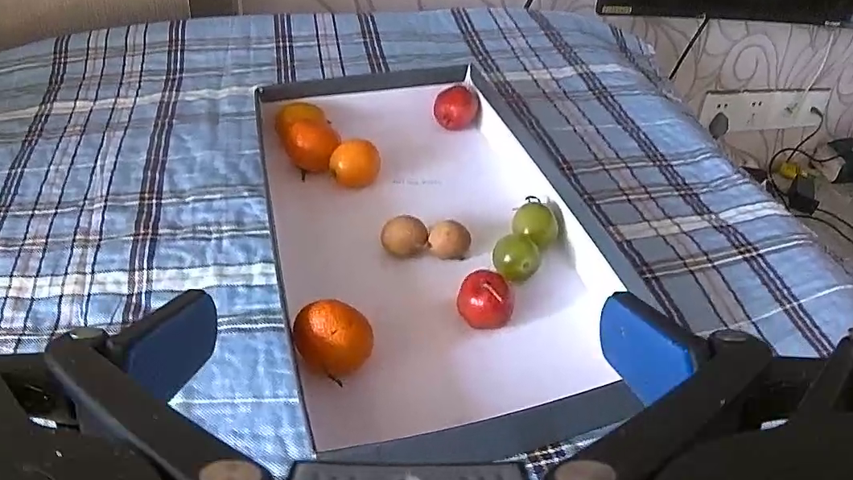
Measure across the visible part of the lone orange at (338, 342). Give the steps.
Real size ≈ 3.8 cm
Edges: (299, 310), (363, 363)
Size in the image = √((363 - 299)² + (363 - 310)²) = 83 px
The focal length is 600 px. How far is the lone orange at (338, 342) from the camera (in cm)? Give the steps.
Distance from the camera = focal length × real size / size in the image = 600 × 3.8 / 83 = 27.5 cm
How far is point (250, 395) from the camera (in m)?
0.27
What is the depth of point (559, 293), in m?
0.33
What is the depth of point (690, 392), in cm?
7.4
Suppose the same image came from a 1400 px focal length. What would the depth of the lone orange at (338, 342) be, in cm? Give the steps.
Distance from the camera = focal length × real size / size in the image = 1400 × 3.8 / 83 = 64.1 cm
